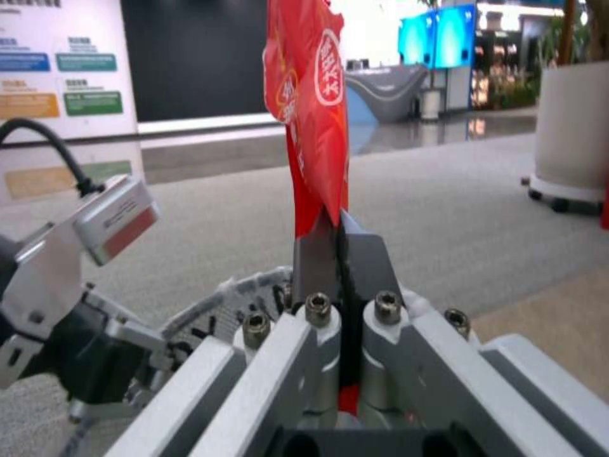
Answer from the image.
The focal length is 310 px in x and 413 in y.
1. How far away does pixel [133, 86] sit from the point where this was shot? A rough figure will do.
The z-distance from the camera to pixel [133, 86] is 4.4 m.
2. Pixel [392, 230] nearer to the lens than pixel [445, 33]? True or false?
true
3. Which one is closer up, pixel [200, 287] or pixel [74, 130]?
Comparing pixel [200, 287] and pixel [74, 130], the smaller distance from the camera belongs to pixel [200, 287].
